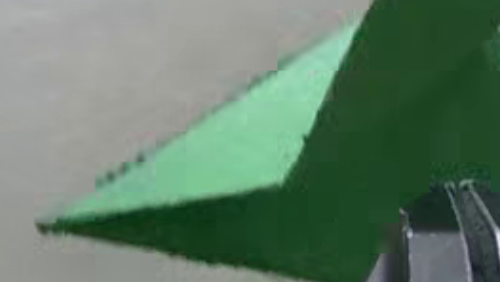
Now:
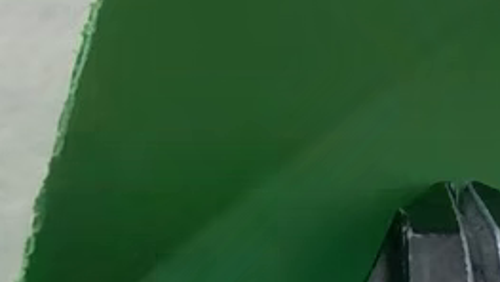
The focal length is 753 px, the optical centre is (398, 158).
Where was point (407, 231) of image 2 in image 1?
on the gripper
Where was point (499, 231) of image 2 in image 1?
on the gripper
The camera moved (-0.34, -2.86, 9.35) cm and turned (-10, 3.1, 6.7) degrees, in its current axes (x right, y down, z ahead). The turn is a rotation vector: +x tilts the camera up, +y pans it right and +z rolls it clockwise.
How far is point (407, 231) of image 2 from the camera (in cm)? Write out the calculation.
Same point in image 1: it moves with the camera, so can't triangulate
Depth by eye ≈ 8.0 cm
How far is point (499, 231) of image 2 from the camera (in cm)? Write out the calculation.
Same point in image 1: it moves with the camera, so can't triangulate
Depth by eye ≈ 7.9 cm
